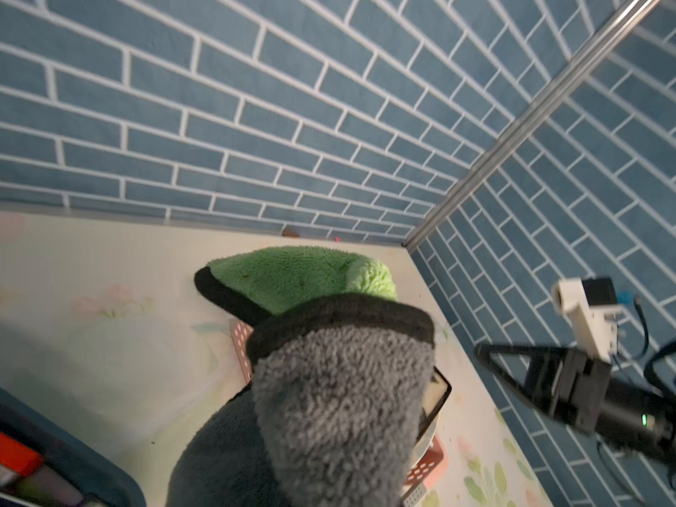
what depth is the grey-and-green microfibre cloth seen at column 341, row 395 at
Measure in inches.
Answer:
That's 2.1 inches.
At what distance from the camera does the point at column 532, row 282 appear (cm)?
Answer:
62.7 centimeters, roughly.
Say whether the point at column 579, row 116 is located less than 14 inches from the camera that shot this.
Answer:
Nope
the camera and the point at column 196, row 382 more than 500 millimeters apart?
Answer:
Nope
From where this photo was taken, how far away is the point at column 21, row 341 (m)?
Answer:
Its depth is about 0.291 meters.
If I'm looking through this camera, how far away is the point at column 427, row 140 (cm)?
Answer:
Around 57.7 centimeters.
